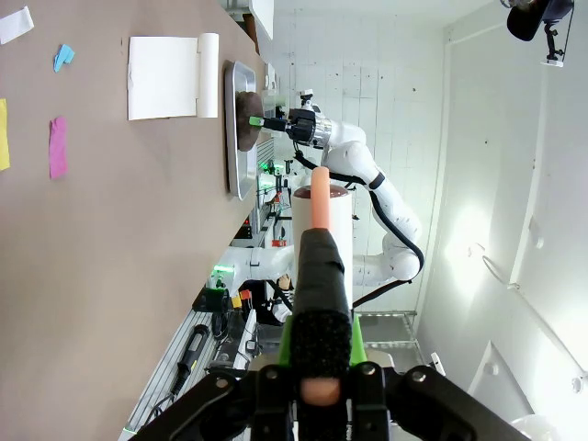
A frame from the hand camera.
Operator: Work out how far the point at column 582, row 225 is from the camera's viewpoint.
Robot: Roughly 145.7 cm.
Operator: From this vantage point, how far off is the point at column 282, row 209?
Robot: It's roughly 285.5 cm from the lens.
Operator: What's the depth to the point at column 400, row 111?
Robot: The camera is 365.9 cm from the point at column 400, row 111.
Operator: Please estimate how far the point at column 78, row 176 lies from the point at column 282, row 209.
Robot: 259.3 cm or so.
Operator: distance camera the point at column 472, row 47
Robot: Looks like 266.0 cm.
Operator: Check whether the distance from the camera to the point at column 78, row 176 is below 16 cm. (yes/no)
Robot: no
